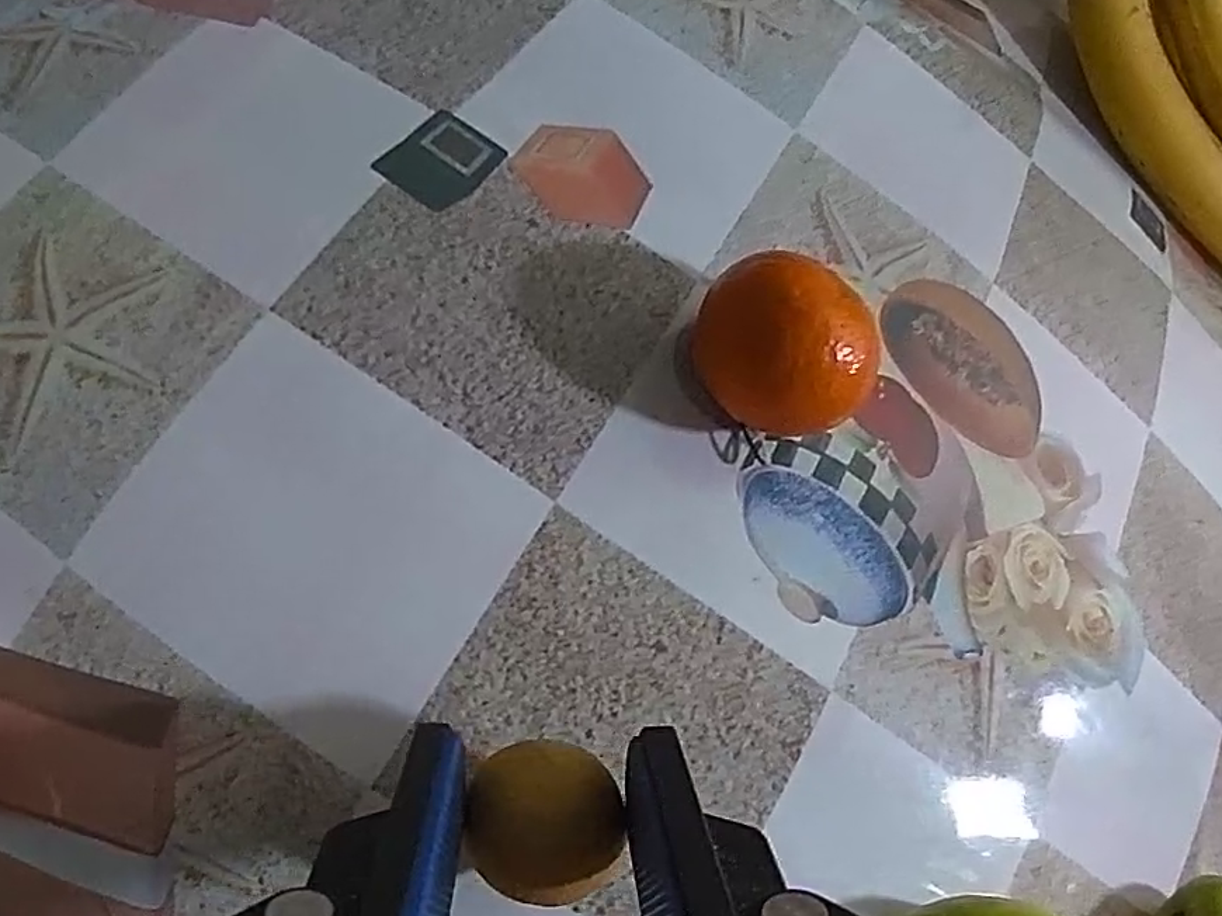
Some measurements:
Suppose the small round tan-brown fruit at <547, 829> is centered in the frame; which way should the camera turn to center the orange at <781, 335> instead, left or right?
right

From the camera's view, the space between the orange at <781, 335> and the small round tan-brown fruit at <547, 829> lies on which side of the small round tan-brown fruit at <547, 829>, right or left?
right

